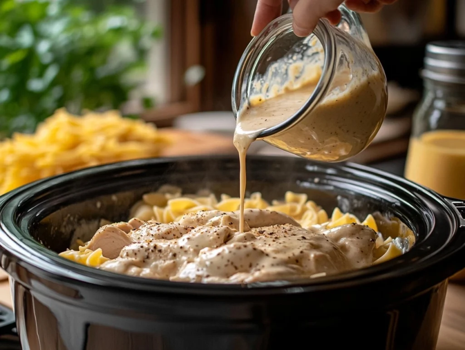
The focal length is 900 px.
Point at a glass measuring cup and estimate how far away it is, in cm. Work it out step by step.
Location: (330, 93)
Edges: (247, 46), (379, 125)
Size in pixels = √((379 - 247)² + (125 - 46)²) = 154 px
True size ≈ 10.5 cm
Depth = focal length · true size / size in pixels = 900 · 10.5 / 154 = 61.4 cm
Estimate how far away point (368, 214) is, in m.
0.71
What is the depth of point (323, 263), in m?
0.56
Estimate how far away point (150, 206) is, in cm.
75.5
